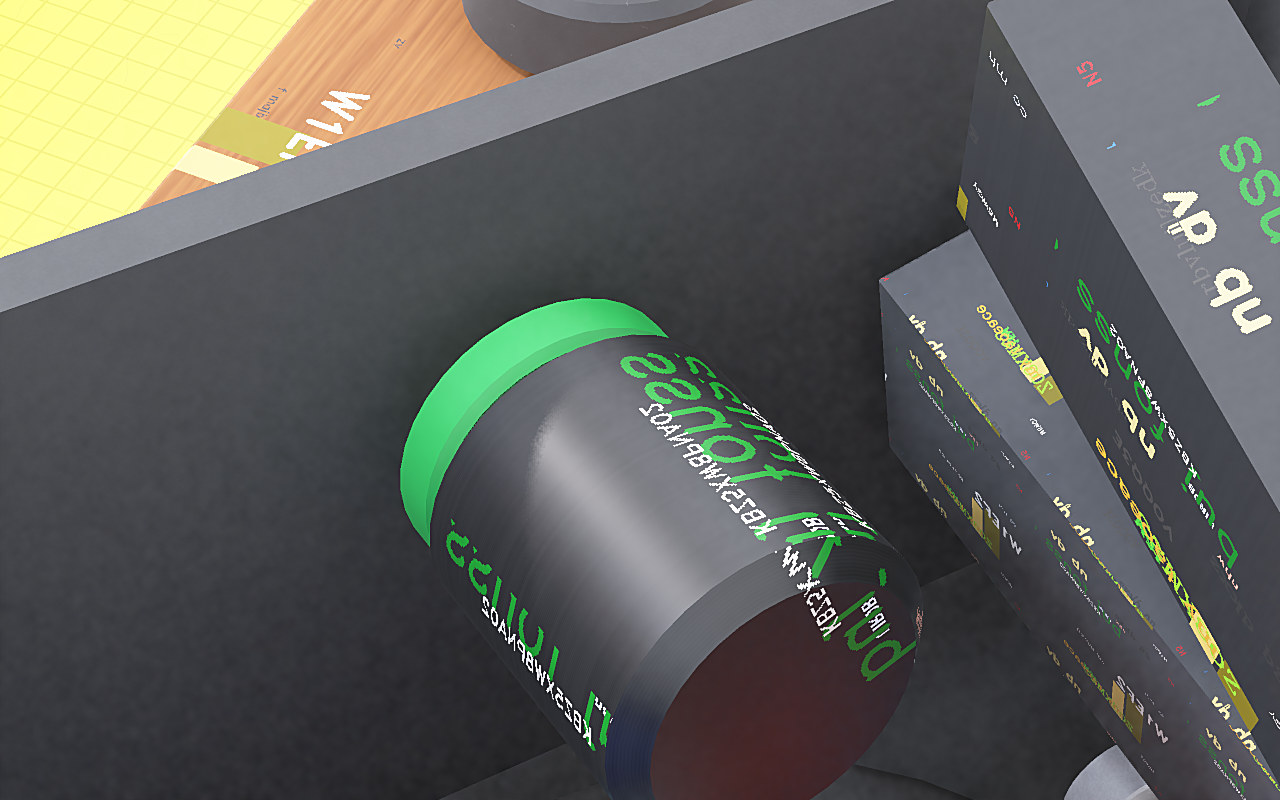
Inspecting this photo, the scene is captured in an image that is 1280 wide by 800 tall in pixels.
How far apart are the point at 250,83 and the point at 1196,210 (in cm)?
46.8

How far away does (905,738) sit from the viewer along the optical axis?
0.722 m

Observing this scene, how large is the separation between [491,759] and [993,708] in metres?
0.132

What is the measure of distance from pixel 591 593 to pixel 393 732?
175mm

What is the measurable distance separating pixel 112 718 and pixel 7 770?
25 mm

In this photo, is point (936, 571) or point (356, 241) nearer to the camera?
point (356, 241)

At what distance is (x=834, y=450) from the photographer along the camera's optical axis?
0.689 m

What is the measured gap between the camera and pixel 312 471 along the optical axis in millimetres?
590

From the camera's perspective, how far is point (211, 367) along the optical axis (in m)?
0.552

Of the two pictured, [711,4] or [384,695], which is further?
[711,4]

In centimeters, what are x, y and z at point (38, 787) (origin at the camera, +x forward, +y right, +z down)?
(61.5, -13.2, 8.5)

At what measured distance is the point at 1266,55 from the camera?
0.651m

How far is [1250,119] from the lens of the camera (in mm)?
484

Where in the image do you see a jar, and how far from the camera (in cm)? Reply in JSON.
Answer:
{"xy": [658, 560], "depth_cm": 50.6}

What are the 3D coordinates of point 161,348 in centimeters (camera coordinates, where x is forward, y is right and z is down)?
(54.1, -9.2, -1.0)

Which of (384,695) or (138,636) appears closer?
(138,636)

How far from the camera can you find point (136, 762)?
627 mm

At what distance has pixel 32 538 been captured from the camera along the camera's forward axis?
0.559 meters
